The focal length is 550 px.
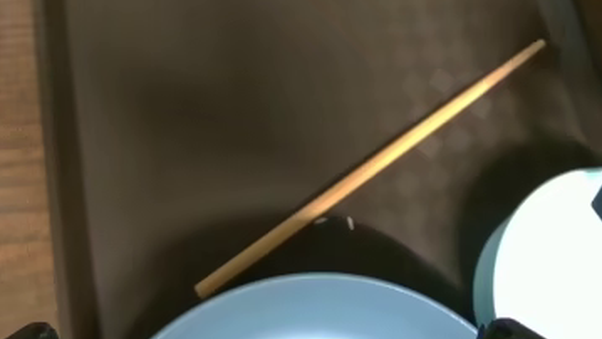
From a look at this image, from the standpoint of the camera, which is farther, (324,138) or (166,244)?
(324,138)

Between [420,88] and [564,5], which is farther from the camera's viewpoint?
[564,5]

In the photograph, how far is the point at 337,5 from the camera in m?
0.311

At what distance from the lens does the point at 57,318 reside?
24.7 cm

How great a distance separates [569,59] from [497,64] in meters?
0.045

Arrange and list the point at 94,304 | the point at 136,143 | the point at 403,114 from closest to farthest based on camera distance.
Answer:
the point at 94,304 → the point at 136,143 → the point at 403,114

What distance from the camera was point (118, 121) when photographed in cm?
27.5

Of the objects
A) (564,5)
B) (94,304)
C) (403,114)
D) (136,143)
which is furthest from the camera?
(564,5)

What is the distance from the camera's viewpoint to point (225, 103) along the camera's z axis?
28.6 centimetres

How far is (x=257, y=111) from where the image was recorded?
288 mm

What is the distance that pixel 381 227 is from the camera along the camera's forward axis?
0.928 ft

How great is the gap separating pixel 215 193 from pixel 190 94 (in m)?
0.055

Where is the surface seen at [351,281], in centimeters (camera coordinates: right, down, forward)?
(2.1, 4.7, 23.5)

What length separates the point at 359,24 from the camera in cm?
31.0

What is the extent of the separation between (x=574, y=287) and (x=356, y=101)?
14.7cm

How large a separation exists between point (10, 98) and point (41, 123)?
0.069 feet

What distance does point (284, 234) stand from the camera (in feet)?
0.894

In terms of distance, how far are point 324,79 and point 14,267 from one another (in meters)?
0.182

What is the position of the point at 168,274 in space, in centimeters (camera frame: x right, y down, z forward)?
(-6.4, 5.0, 26.0)

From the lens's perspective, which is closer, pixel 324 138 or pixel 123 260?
pixel 123 260

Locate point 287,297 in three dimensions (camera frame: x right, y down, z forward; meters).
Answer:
(-0.006, 0.055, 0.236)

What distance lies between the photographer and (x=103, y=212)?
10.32 inches

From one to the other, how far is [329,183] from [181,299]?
93 millimetres
